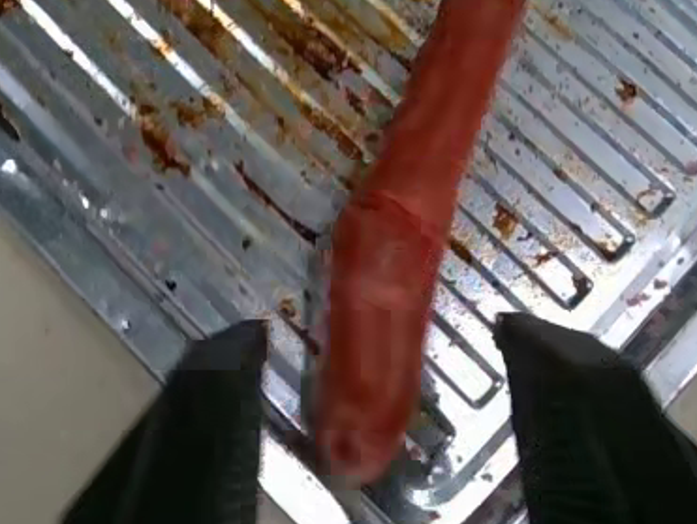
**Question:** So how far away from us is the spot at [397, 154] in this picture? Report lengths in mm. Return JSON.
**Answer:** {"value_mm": 145}

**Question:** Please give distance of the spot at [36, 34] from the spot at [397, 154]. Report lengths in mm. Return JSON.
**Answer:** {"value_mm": 78}

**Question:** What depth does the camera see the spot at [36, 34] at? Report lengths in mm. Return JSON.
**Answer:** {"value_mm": 151}

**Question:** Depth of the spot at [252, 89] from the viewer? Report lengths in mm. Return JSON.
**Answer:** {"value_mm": 155}

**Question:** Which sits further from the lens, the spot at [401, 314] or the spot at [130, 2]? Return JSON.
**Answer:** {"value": "spot at [130, 2]"}

